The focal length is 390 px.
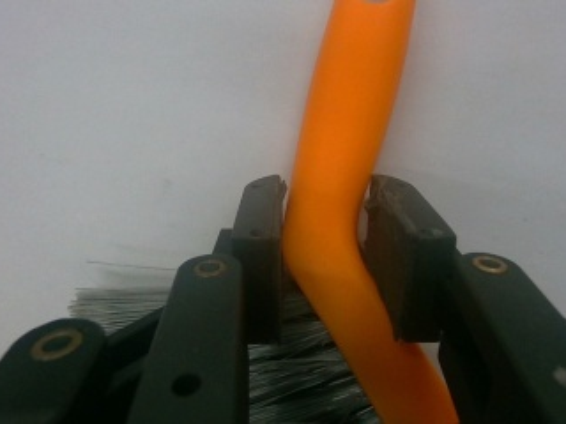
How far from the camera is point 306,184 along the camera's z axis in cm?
9.0

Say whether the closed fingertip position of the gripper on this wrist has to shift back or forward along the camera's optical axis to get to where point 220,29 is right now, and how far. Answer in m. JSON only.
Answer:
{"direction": "forward", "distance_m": 0.023}

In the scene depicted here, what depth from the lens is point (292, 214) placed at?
0.299 ft

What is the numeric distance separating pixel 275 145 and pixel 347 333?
6.3 centimetres

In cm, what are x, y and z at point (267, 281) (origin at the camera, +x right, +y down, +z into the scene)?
(-0.3, 1.3, 7.4)

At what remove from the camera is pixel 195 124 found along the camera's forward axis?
4.95 inches

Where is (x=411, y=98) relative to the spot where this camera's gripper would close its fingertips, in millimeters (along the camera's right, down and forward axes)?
(27, -42, 7)

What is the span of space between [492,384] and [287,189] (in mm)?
63

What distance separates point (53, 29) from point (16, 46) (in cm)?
1.5

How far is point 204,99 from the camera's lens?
0.128 meters

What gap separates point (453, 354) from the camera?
0.226 ft

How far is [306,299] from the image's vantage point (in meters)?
0.091

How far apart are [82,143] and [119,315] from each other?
0.198 feet

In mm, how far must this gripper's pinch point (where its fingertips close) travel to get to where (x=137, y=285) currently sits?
58

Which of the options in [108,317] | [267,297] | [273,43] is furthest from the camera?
[273,43]

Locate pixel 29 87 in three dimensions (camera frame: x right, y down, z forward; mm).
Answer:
(-89, -44, 138)

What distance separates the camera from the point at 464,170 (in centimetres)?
11.0

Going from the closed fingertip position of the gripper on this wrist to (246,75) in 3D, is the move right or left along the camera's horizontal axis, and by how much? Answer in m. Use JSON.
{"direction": "left", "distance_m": 0.025}

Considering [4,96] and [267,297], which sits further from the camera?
[4,96]

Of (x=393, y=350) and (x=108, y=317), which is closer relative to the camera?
(x=393, y=350)

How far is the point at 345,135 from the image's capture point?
91mm

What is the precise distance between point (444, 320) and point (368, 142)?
1.74 inches

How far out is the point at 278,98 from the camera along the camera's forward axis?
0.125 meters

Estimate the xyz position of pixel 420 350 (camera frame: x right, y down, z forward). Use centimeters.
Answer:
(2.9, 2.9, 8.0)

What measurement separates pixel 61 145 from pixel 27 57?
41 mm

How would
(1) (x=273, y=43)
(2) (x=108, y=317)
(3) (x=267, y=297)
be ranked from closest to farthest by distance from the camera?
(3) (x=267, y=297) → (2) (x=108, y=317) → (1) (x=273, y=43)

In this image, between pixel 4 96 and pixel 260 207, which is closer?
pixel 260 207
